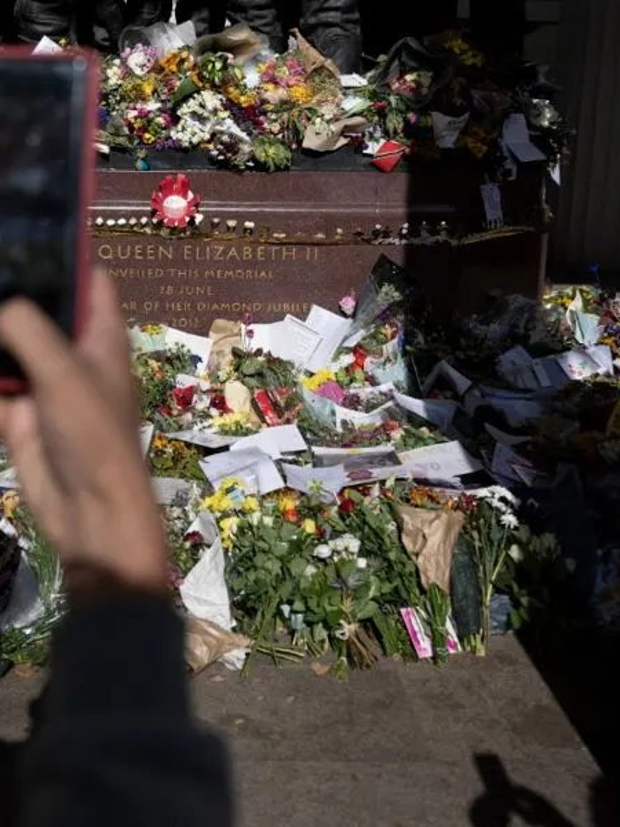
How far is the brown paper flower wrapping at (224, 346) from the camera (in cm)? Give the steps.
Edge pixels: (219, 318), (215, 375)
Real size ≈ 30.6 cm
Size in pixels = √((219 − 215)² + (375 − 318)²) = 57 px
Focal length ≈ 1220 px
Distance from the camera = focal length × real size ÷ size in pixels = 1220 × 30.6 ÷ 57 = 654.9 cm
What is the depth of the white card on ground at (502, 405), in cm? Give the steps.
Edge pixels: (463, 401), (543, 411)
Real size ≈ 37.9 cm
Size in pixels = √((543 − 463)² + (411 − 401)²) = 81 px
Distance from the camera = focal length × real size ÷ size in pixels = 1220 × 37.9 ÷ 81 = 570.8 cm
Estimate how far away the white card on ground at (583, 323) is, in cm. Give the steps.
Edge pixels: (568, 305), (598, 341)
Real size ≈ 27.9 cm
Size in pixels = √((598 − 568)² + (341 − 305)²) = 47 px
Distance from the camera = focal length × real size ÷ size in pixels = 1220 × 27.9 ÷ 47 = 724.2 cm
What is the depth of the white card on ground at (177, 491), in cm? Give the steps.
Edge pixels: (153, 491), (197, 491)
Real size ≈ 16.9 cm
Size in pixels = 197 − 153 = 44 px
Distance from the camera = focal length × real size ÷ size in pixels = 1220 × 16.9 ÷ 44 = 468.6 cm
